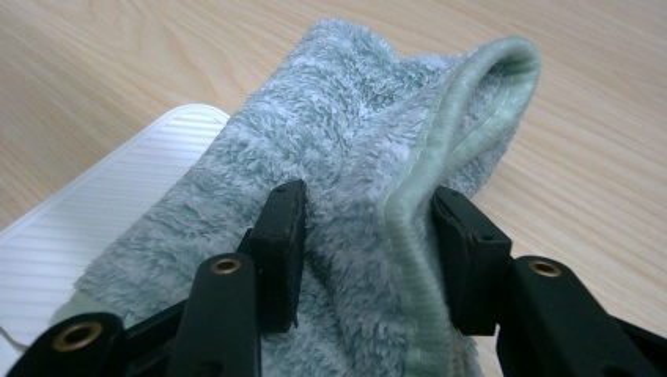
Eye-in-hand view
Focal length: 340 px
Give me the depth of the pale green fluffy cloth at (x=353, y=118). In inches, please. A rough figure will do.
Around 5 inches
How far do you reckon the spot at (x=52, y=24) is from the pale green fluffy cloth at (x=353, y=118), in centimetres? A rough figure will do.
Around 18 centimetres
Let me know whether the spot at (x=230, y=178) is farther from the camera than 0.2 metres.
No
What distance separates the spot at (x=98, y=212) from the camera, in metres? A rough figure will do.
Around 0.13 metres
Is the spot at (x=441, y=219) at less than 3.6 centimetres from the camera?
No
